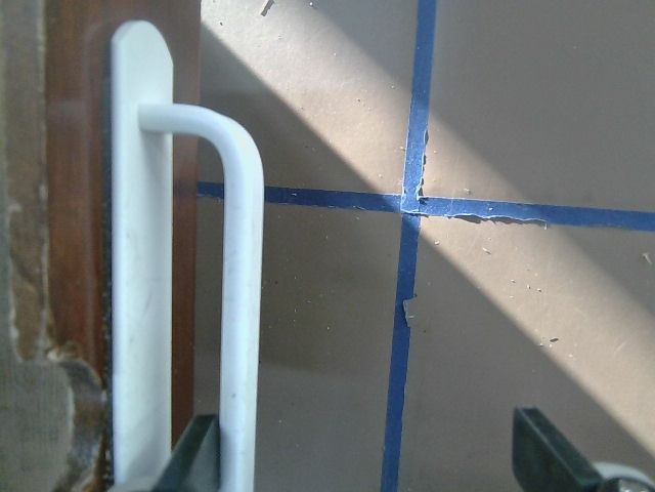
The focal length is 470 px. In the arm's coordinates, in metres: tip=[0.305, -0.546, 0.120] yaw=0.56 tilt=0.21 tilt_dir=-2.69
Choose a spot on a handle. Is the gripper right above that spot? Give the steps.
Handle: pixel (144, 113)
Where the gripper would land: (393, 332)
Gap right in the picture ≈ -0.053 m
Gap up in the picture ≈ 0.097 m
Picture right, in the arm's axes = (cos(yaw), sin(yaw)) = (cos(0.56), sin(0.56)) = (0.847, 0.531)
Picture up, in the arm's axes = (-sin(yaw), cos(yaw)) = (-0.531, 0.847)
Move = gap right × picture right + gap up × picture up = -0.053 × (0.847, 0.531) + 0.097 × (-0.531, 0.847) = (-0.096, 0.054) m
Goal = tip + move = (0.305, -0.546) + (-0.096, 0.054) = (0.209, -0.492) m
Distance to move = √((-0.096)² + 0.054²) = 0.110 m
Lined up (within 0.02 m)? 0.110 ≥ 0.02, so no
